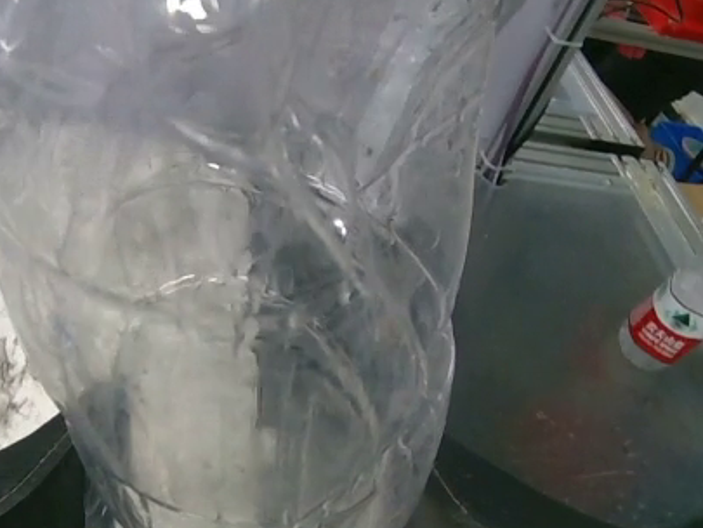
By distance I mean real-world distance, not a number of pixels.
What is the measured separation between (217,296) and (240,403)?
1.6 cm

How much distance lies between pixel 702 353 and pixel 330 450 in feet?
2.563

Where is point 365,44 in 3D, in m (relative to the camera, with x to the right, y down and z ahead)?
(0.002, -0.029, 0.092)

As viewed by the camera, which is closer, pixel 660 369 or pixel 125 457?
pixel 125 457

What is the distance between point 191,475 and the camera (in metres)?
0.095

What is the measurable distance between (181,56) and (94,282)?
0.102 feet

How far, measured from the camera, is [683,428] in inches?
27.09

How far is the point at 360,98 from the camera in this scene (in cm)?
9.4

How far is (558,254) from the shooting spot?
0.822m

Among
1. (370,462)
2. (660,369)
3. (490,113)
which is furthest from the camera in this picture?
(490,113)

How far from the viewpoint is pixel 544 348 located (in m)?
0.707

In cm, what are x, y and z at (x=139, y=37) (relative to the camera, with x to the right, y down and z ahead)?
(-2.6, -2.7, 8.2)

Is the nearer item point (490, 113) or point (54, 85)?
point (54, 85)

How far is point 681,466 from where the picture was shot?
2.141 ft

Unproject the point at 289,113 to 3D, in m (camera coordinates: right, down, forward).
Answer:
(-0.008, -0.019, 0.087)

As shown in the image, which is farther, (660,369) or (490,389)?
(660,369)

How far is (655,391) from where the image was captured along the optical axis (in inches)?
28.03

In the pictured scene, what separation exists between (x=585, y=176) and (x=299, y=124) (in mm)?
936

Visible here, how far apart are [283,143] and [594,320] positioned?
0.730 m

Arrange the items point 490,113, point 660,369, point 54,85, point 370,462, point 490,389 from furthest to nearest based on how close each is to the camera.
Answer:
point 490,113, point 660,369, point 490,389, point 370,462, point 54,85

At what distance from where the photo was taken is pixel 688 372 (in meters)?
0.749

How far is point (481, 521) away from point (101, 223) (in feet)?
0.194

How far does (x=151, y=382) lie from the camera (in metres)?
0.091
